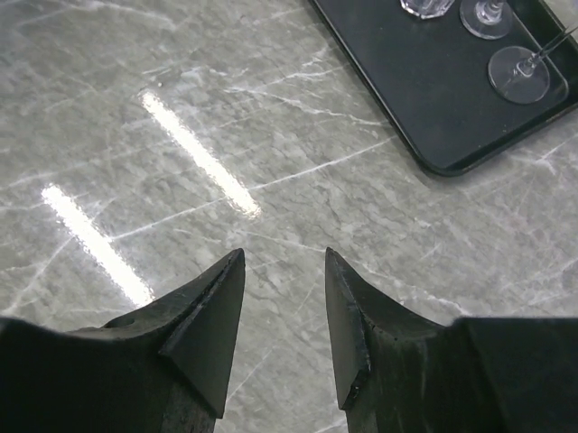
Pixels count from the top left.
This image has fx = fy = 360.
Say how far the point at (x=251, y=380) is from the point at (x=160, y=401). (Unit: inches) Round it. 11 in
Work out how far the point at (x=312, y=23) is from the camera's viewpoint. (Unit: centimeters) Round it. 40 cm
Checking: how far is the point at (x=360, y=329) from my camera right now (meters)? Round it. 0.07 m
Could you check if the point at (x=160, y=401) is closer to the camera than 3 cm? No
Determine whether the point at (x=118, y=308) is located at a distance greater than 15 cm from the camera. Yes
